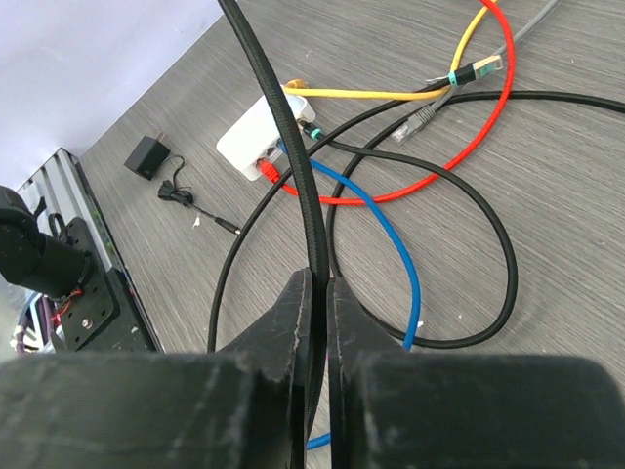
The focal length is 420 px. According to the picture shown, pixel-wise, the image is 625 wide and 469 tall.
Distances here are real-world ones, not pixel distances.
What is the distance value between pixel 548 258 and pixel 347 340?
249mm

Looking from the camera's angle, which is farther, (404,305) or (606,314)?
(404,305)

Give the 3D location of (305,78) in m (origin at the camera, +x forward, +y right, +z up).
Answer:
(0.502, -0.008, 0.185)

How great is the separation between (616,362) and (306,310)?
0.23 m

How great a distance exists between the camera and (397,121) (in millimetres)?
396

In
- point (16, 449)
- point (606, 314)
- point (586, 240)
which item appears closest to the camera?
point (16, 449)

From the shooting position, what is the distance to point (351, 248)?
36.2 cm

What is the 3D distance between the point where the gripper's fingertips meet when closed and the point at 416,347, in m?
0.17

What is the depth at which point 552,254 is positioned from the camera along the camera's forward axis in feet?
0.92

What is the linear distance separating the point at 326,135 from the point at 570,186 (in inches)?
8.67

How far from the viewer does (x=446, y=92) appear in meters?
0.37

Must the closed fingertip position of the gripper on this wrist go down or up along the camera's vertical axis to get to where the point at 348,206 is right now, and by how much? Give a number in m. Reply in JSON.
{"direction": "up", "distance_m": 0.043}

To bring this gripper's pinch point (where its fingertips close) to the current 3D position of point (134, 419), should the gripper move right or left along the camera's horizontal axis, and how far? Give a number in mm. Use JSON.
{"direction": "left", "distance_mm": 16}

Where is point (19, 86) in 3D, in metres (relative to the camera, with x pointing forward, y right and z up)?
(0.651, -0.442, 0.224)

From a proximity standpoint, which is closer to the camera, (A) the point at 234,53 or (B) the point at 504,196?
(B) the point at 504,196

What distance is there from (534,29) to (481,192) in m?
0.17

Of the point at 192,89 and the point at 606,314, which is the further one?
the point at 192,89

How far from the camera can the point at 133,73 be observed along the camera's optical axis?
2.386ft

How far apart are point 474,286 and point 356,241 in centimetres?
10.6

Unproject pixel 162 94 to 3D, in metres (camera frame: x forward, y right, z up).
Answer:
(0.651, -0.228, 0.214)

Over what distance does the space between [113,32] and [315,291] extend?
719 mm

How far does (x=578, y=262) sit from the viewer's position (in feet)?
0.89

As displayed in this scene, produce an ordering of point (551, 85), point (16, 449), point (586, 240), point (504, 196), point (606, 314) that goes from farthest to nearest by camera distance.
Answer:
point (551, 85) > point (504, 196) > point (586, 240) > point (606, 314) > point (16, 449)

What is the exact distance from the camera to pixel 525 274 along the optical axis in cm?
28.4

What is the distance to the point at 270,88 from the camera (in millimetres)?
147

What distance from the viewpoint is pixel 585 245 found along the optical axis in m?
0.27

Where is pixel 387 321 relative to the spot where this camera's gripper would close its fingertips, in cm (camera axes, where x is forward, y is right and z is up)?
(16.7, 5.4, -4.9)
